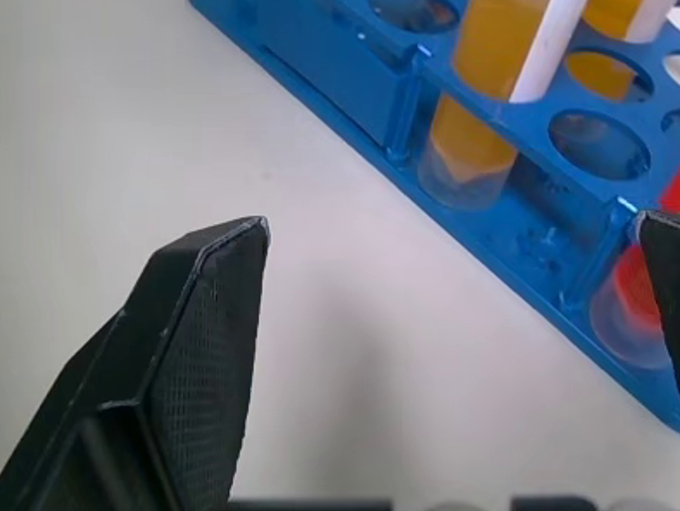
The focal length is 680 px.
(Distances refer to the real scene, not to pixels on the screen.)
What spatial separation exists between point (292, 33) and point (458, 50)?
0.065 m

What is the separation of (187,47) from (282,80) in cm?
3.8

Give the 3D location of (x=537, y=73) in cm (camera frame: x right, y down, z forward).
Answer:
(5.1, -4.7, 17.0)

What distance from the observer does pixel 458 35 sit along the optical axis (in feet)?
0.592

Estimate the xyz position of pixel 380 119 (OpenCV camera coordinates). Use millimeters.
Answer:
(13, -41, 203)

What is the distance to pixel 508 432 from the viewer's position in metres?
0.167

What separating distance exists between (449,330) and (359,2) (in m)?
0.099

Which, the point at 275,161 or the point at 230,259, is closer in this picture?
the point at 230,259

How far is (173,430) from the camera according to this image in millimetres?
68

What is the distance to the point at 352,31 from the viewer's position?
20.1 cm

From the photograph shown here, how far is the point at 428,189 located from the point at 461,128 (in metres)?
0.024

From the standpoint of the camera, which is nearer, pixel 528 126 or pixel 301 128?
pixel 528 126

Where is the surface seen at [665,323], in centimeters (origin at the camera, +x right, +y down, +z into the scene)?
(4.6, 1.0, 9.4)

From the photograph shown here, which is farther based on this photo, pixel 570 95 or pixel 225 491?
pixel 570 95

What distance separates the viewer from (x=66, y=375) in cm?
6.7

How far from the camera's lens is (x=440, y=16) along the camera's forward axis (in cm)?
20.9

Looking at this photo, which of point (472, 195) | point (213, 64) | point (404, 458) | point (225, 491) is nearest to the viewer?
point (225, 491)

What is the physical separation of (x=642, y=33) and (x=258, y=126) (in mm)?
128

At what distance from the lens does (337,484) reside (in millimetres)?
150

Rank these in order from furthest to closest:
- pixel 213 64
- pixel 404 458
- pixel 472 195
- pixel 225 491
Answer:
pixel 213 64
pixel 472 195
pixel 404 458
pixel 225 491

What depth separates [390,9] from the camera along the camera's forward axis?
0.208 m

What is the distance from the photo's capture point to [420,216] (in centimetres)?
20.9

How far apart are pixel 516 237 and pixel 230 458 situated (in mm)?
134
